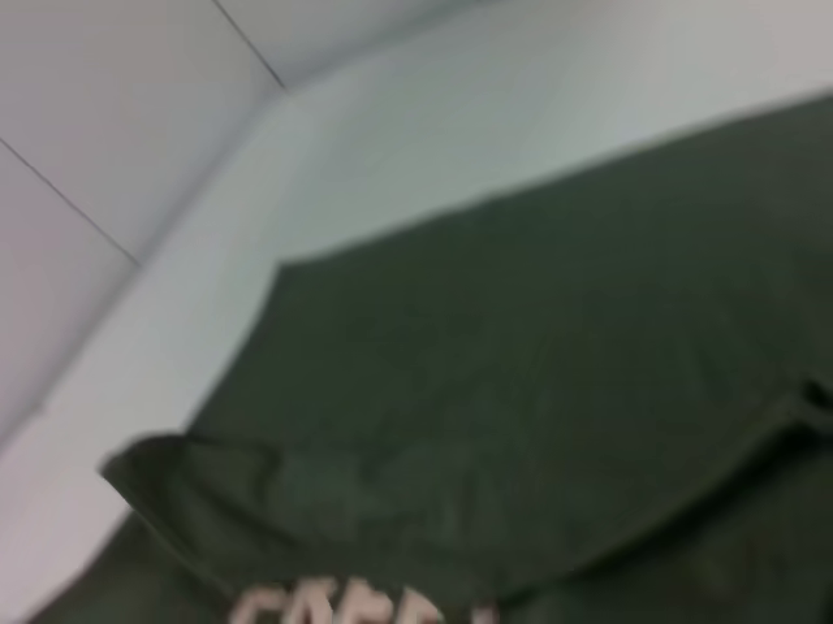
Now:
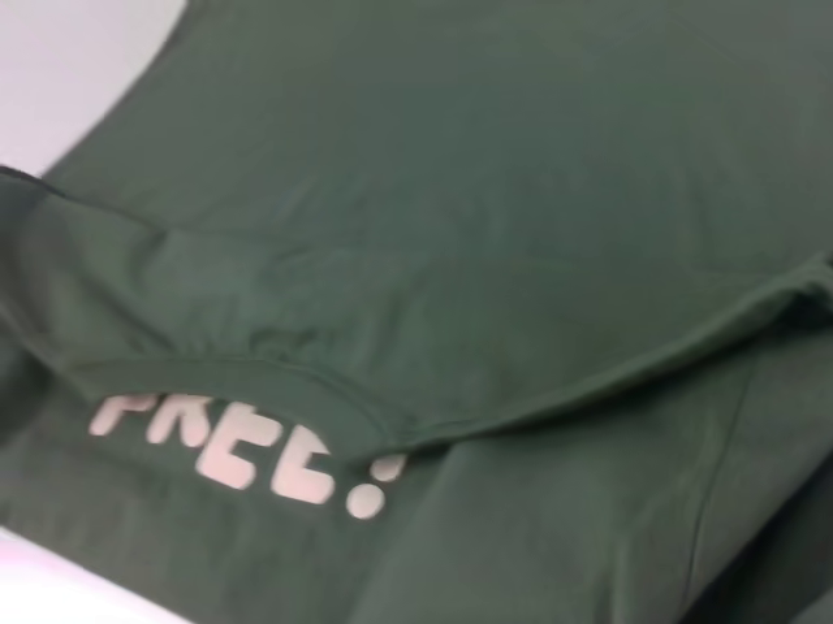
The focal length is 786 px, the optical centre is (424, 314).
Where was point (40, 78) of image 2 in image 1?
[129, 414]
